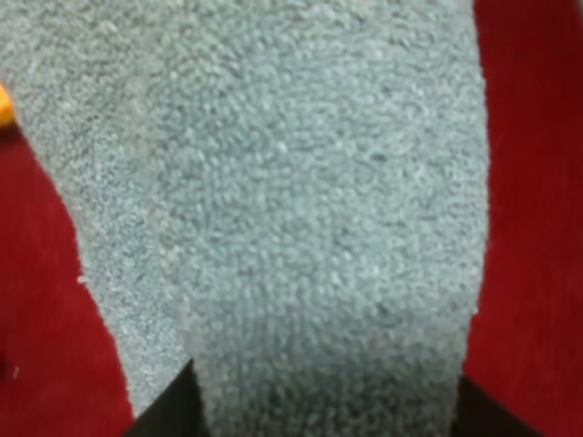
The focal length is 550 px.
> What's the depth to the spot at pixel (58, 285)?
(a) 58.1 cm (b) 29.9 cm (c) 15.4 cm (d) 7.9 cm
(b)
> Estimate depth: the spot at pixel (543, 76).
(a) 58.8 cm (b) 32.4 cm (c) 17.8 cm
(b)
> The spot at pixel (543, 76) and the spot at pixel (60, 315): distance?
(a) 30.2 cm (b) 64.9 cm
(a)
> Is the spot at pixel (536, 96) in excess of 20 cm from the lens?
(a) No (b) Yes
(b)
